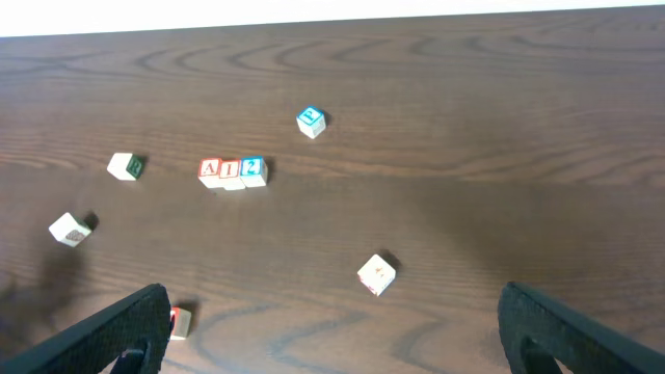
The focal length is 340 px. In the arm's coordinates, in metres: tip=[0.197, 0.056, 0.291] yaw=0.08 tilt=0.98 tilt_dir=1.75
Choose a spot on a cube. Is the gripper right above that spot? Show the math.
Cube: at (310, 118)
Going straight down, the gripper lands at: (371, 366)
Offset right in the picture: about -0.068 m
Offset up in the picture: about 0.315 m
Picture right, in the arm's axes = (cos(yaw), sin(yaw)) = (cos(0.08), sin(0.08)) = (0.997, 0.080)
Picture up, in the arm's axes = (-sin(yaw), cos(yaw)) = (-0.080, 0.997)
Move = offset right * picture right + offset up * picture up = -0.068 * (0.997, 0.080) + 0.315 * (-0.080, 0.997) = (-0.093, 0.309) m
Goal = tip + move = (0.197, 0.056) + (-0.093, 0.309) = (0.104, 0.365) m
Length of the move = sqrt((-0.093)^2 + 0.309^2) = 0.323 m
Lined up (within 0.02 m)? 0.323 >= 0.02, so no
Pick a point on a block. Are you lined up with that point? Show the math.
Block: at (377, 273)
Going straight down, the gripper lands at: (371, 366)
Offset right in the picture: about 0.012 m
Offset up in the picture: about 0.088 m
Picture right, in the arm's axes = (cos(yaw), sin(yaw)) = (cos(0.08), sin(0.08)) = (0.997, 0.080)
Picture up, in the arm's axes = (-sin(yaw), cos(yaw)) = (-0.080, 0.997)
Move = offset right * picture right + offset up * picture up = 0.012 * (0.997, 0.080) + 0.088 * (-0.080, 0.997) = (0.005, 0.089) m
Goal = tip + move = (0.197, 0.056) + (0.005, 0.089) = (0.202, 0.145) m
Length of the move = sqrt(0.005^2 + 0.089^2) = 0.089 m
Lined up (within 0.02 m)? 0.089 >= 0.02, so no
